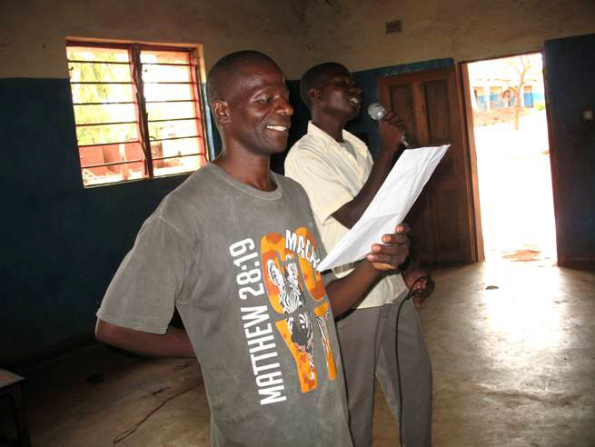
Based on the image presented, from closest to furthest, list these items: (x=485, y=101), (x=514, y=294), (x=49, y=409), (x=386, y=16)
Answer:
(x=49, y=409) → (x=514, y=294) → (x=386, y=16) → (x=485, y=101)

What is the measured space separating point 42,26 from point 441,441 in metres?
3.88

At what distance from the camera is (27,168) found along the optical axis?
414cm

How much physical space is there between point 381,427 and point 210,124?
139 inches

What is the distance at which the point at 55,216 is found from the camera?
169 inches

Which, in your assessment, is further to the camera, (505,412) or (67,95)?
(67,95)

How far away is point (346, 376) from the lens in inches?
78.7

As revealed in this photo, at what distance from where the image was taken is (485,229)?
7.59 metres

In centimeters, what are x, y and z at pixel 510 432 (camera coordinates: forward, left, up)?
(265, -100, -98)

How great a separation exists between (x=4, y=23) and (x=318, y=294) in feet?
12.4

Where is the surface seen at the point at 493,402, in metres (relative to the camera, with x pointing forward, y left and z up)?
(2.97, -1.03, -0.94)

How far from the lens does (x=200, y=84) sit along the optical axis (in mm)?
5441

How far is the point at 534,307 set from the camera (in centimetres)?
443

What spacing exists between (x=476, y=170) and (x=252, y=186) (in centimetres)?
518

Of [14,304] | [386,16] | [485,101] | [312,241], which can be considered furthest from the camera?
[485,101]

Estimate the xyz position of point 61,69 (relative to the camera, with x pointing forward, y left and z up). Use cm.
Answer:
(435, 181, 118)

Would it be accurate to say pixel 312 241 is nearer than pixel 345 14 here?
Yes

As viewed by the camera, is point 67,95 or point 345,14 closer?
point 67,95

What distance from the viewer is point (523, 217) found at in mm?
8016

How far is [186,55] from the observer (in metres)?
5.38

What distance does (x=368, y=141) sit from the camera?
6191 mm

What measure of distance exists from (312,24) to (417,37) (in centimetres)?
129

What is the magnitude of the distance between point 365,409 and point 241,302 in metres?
1.05
